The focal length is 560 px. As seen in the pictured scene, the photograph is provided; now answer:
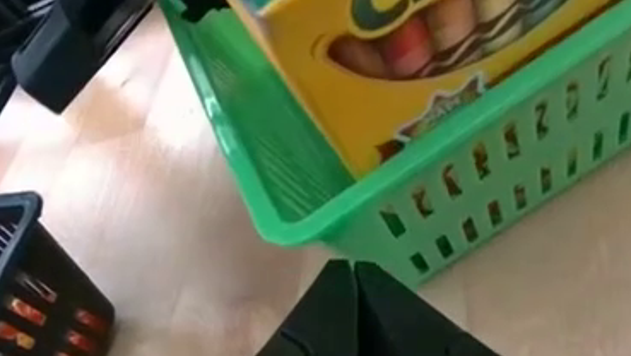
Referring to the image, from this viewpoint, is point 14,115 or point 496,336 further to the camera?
point 14,115

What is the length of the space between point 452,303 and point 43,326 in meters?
0.11

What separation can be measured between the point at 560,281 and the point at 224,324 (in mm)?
92

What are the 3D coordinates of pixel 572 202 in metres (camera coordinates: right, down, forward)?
(0.063, 0.006, 0.137)

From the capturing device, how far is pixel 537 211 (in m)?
0.14

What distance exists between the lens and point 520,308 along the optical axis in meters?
0.13

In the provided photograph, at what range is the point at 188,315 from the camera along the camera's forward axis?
17.2 centimetres

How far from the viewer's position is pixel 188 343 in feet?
0.54

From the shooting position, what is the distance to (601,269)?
125 millimetres

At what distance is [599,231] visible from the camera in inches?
5.11

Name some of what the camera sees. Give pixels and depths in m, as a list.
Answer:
- green basket (530, 144): 0.118 m

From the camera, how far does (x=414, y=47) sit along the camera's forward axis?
3.93 inches

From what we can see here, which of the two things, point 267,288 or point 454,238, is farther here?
point 267,288

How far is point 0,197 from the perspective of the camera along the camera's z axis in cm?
15.8

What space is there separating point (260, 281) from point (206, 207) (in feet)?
0.14

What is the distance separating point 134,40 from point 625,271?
0.878 ft

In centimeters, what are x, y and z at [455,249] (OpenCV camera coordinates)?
(3.4, 1.7, 13.7)

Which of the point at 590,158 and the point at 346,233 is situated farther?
the point at 590,158
